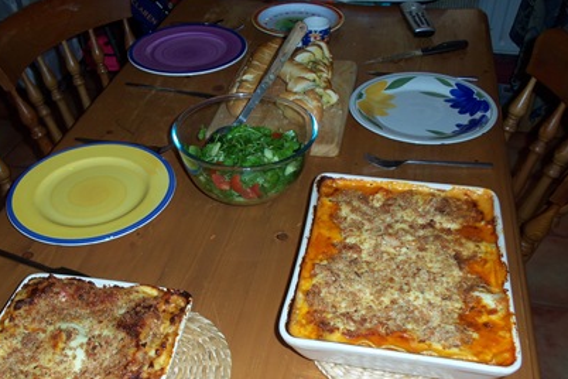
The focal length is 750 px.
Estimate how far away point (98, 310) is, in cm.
94.1
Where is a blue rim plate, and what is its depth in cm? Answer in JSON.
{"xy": [91, 194], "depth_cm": 119.4}
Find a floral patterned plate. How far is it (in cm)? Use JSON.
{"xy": [423, 108], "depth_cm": 135.0}
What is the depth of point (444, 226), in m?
1.008
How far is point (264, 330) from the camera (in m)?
1.012
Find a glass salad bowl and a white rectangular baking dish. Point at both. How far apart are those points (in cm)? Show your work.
Glass salad bowl: at (243, 147), depth ≈ 117.3 cm
White rectangular baking dish: at (386, 354), depth ≈ 86.0 cm
Gap across the image ≈ 32.3 cm
Depth gap = 117.3 − 86.0 = 31.3 cm
Straight-line distance = √(gap across the image² + depth gap²) = √(32.3² + 31.3²) = 45.0 cm
